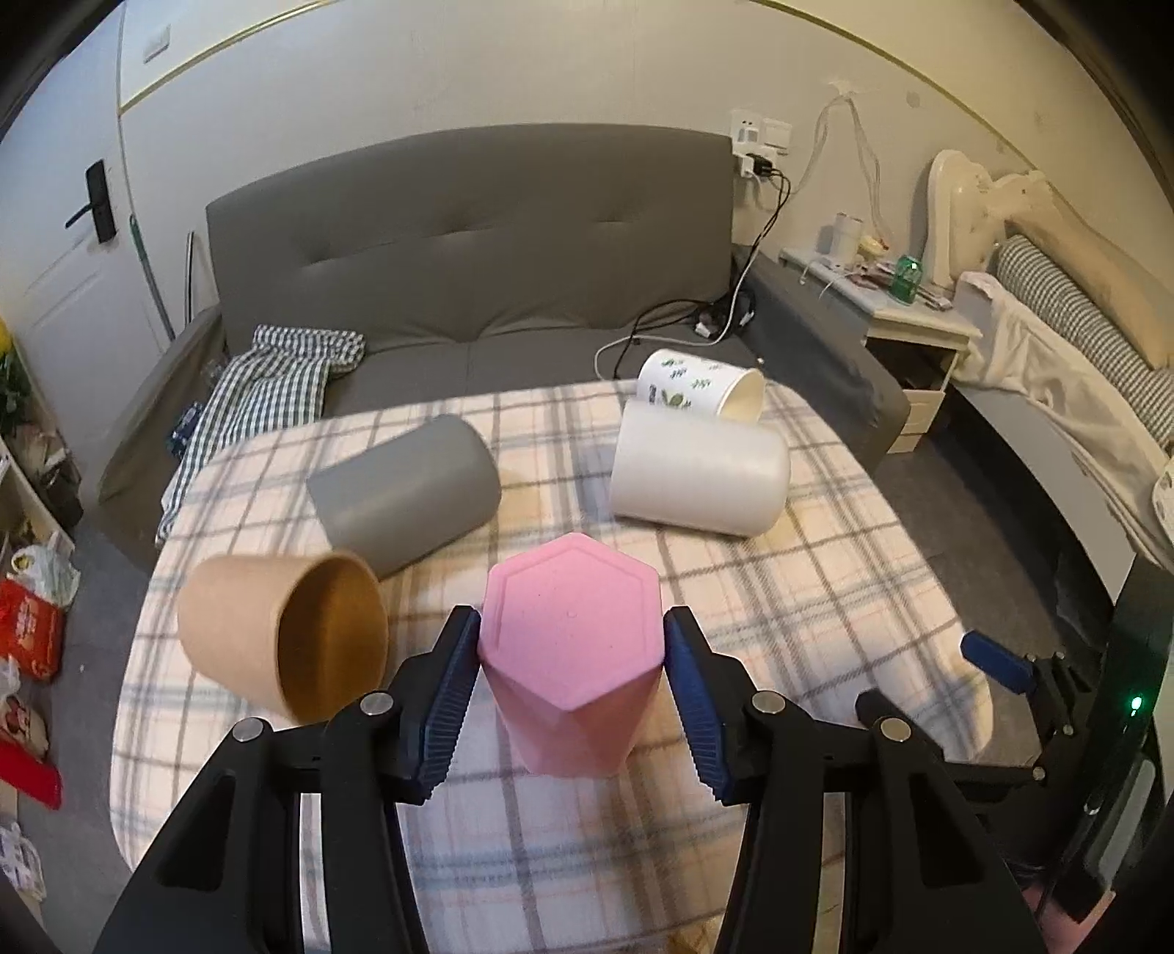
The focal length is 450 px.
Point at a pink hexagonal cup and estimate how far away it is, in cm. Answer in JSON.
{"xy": [569, 649], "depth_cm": 10.2}
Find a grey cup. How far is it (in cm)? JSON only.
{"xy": [408, 496], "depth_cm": 22.8}
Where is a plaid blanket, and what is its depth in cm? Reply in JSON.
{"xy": [770, 624], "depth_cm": 23.6}
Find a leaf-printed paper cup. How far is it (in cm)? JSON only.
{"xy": [700, 386], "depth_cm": 29.9}
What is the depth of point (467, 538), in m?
0.280
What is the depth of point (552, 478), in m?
0.316
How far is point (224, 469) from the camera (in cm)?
32.6
